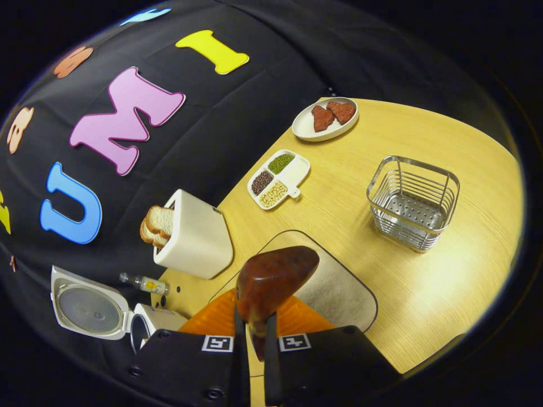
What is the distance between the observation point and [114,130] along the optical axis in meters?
0.36

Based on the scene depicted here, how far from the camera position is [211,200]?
643 millimetres

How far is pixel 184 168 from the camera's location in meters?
0.55

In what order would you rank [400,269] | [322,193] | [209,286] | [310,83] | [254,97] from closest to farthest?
[400,269] < [322,193] < [209,286] < [254,97] < [310,83]

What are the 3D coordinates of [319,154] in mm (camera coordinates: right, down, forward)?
(117, -133, 412)

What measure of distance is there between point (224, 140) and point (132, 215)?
0.45 m

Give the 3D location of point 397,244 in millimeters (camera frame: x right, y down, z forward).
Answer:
(185, 64, 209)

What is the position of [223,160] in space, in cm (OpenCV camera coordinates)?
(-16.8, -17.4, 60.7)

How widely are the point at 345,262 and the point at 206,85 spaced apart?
2.230 feet

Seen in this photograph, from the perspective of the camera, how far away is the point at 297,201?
1.253 feet

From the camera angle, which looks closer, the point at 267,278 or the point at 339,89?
the point at 267,278

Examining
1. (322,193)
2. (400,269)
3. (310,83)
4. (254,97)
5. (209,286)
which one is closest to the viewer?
(400,269)

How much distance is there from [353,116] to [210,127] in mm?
444

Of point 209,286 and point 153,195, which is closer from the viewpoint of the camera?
point 209,286

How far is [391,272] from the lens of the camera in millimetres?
194

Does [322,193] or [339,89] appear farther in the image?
[339,89]

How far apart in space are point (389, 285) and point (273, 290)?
0.21m

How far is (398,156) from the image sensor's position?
0.538 ft

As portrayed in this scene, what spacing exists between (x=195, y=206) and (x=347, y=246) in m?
0.35

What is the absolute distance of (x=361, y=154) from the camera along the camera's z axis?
0.33 m

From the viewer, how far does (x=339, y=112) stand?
0.41 meters

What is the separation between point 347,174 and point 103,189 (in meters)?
0.72

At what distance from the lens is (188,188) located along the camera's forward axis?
0.58 meters
